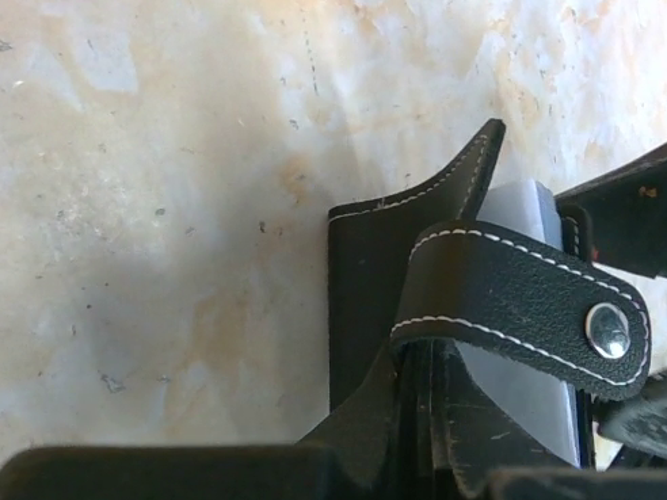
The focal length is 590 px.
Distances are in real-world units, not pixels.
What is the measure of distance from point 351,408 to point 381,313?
49mm

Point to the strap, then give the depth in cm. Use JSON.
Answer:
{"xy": [522, 304], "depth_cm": 9.7}

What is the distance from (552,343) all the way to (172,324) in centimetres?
9.1

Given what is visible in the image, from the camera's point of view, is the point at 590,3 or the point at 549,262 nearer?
the point at 549,262

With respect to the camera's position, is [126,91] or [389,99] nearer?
[126,91]

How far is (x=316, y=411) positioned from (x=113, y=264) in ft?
0.236

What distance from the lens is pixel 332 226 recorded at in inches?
6.76

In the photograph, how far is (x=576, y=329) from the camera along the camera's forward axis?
0.319 feet

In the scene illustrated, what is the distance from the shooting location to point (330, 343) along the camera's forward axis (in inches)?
6.56

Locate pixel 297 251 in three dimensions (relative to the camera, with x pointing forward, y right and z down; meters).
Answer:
(0.172, -0.010, 0.001)

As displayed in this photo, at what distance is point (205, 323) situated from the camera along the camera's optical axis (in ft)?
0.499

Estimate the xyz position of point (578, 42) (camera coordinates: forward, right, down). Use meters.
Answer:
(0.295, 0.128, -0.109)

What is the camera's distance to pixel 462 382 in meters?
0.112

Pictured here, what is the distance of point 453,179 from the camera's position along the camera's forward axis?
13.6 centimetres

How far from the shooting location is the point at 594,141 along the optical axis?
307 millimetres

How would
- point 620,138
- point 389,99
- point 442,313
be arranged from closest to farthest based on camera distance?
point 442,313 → point 389,99 → point 620,138

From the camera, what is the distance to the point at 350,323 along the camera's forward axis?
0.158 metres

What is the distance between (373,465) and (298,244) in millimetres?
101
